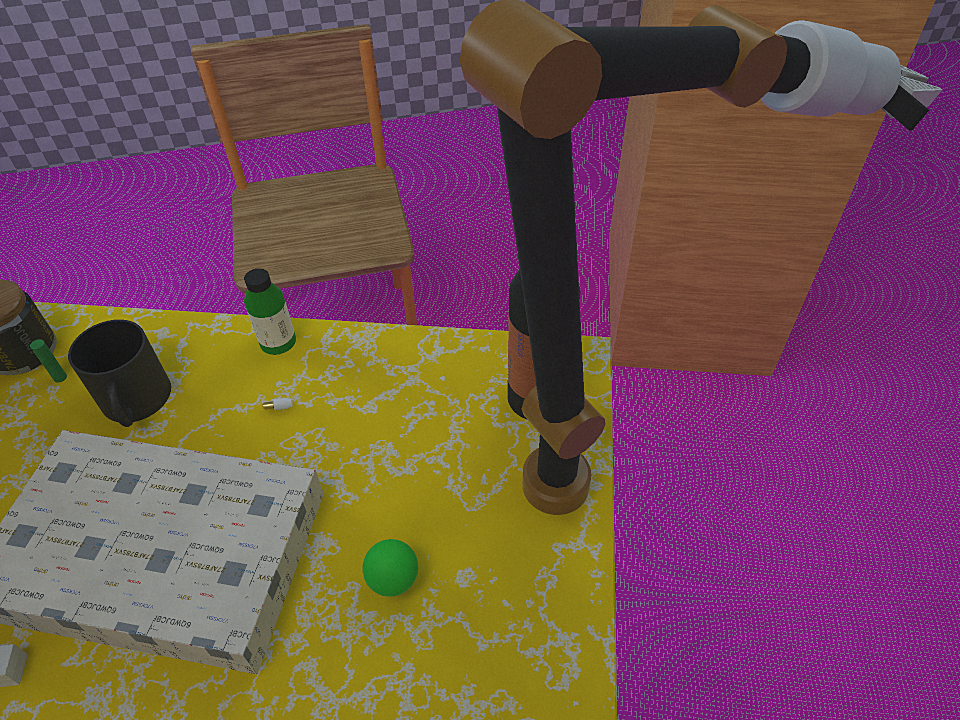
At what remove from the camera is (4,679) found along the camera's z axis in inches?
28.08

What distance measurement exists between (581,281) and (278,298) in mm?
1613

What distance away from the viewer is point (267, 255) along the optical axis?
185.6cm

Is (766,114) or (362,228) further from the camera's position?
(362,228)

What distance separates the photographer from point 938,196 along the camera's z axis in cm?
268.7

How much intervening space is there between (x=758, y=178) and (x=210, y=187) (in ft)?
6.532

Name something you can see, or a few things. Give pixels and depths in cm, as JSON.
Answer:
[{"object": "cylinder", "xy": [48, 360], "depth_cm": 94.3}, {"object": "box", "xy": [155, 548], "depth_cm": 76.1}]

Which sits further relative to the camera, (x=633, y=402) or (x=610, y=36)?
(x=633, y=402)

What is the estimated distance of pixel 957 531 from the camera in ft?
6.040

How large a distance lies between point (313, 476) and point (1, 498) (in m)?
0.373

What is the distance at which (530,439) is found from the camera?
902mm

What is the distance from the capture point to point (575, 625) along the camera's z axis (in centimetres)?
75.5

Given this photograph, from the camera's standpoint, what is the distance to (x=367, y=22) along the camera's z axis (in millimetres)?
2761

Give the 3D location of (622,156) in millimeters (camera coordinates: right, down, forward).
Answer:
(428, -611, 2261)

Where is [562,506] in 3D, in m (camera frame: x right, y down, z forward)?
(0.090, 0.159, 0.818)

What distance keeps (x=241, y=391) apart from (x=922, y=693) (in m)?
1.551

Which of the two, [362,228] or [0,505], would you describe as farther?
[362,228]

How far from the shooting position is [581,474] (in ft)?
2.719
